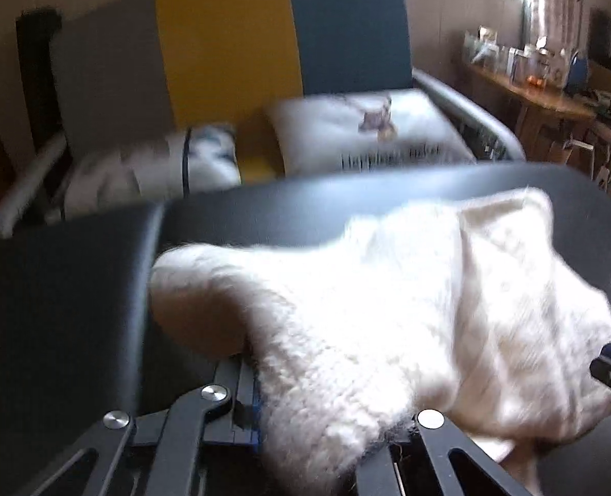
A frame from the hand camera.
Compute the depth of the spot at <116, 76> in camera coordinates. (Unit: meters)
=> 0.683 meters
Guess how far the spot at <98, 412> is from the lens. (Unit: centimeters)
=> 19.6 centimeters
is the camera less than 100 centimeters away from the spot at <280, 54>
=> yes
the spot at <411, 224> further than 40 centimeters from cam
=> no
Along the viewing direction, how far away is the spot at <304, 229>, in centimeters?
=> 33.1 centimeters
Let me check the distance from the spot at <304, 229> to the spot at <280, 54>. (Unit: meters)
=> 0.657 meters
